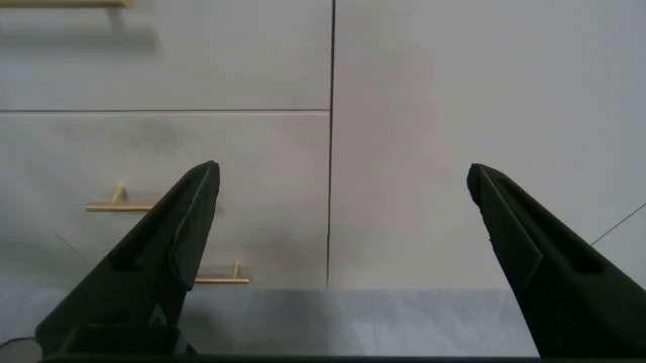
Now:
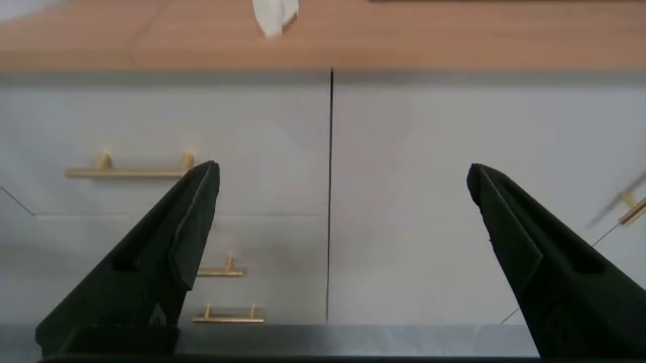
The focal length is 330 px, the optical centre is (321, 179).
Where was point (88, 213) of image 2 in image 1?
out of view
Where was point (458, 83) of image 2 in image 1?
out of view
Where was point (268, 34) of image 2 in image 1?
out of view
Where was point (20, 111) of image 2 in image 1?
out of view
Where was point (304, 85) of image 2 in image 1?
out of view
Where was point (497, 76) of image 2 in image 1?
out of view
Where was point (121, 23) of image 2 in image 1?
out of view
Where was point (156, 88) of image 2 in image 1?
out of view
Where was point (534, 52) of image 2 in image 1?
out of view
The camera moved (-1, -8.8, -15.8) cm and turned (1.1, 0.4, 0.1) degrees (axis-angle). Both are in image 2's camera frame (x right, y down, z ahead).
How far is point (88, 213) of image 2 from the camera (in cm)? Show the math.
Match in image 1: out of view, so can't triangulate
Depth by eye ≈ 50.8 cm
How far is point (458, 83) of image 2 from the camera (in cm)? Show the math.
Match in image 1: out of view, so can't triangulate
Depth by eye ≈ 33.3 cm
